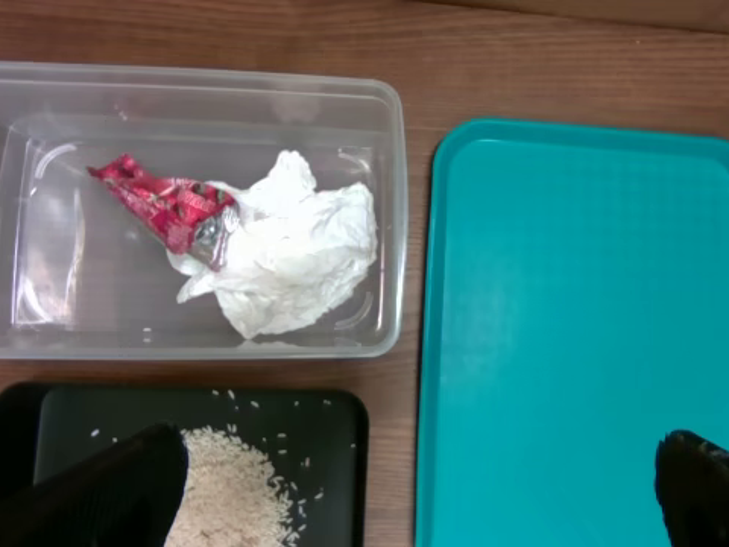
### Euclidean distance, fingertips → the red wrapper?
Estimated at 33.3 cm.

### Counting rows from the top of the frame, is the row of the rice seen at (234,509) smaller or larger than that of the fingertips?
The row number is larger for the rice seen at (234,509).

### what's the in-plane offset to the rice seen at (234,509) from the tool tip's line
Shift 14.9 cm to the left and 26.4 cm down.

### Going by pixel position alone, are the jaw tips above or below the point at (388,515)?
In the image, the jaw tips are above the point at (388,515).

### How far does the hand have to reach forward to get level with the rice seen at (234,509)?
Roughly 19.5 cm ahead of the tips.

